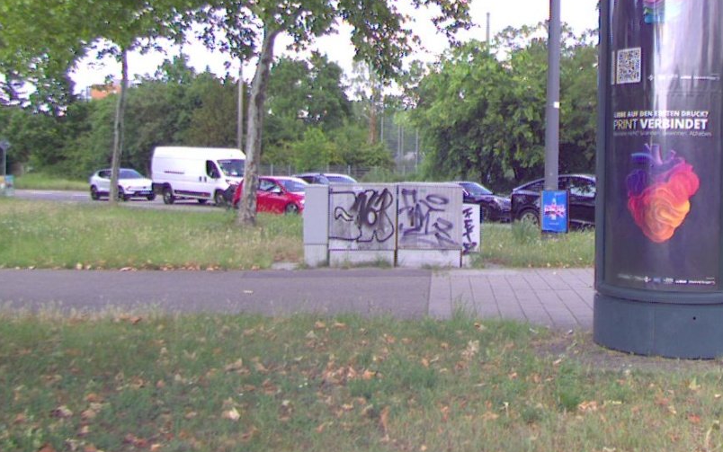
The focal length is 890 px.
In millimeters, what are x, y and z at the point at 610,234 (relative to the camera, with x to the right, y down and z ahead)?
(2322, 87, 8139)

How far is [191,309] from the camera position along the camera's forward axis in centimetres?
1089

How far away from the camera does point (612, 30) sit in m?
8.08

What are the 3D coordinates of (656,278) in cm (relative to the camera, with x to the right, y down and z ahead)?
(261, 45, 768)

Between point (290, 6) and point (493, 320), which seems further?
point (290, 6)

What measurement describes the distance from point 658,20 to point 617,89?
707 millimetres

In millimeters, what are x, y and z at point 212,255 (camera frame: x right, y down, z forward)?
(-2498, 476, 15644)

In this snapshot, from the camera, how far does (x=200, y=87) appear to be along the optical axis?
7754 centimetres

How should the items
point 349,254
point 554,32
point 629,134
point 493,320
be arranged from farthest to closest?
point 554,32 > point 349,254 > point 493,320 > point 629,134

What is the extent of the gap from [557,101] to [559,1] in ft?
6.93

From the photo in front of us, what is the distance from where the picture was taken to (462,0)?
19.1 m

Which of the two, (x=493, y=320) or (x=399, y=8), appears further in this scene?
(x=399, y=8)

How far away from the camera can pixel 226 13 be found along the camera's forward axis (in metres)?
25.9

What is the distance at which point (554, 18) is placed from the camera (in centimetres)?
1919

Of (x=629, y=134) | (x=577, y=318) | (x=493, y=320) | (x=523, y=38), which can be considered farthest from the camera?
(x=523, y=38)

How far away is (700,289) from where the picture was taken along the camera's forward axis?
24.8 feet

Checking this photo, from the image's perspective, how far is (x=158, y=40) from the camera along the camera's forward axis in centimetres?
2713

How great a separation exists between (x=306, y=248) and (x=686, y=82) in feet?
28.8

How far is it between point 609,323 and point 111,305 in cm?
530

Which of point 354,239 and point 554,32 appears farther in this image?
point 554,32

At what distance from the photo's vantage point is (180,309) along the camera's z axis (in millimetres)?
10790

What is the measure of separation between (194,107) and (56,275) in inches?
2530

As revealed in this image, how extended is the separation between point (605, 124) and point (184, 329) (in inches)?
174
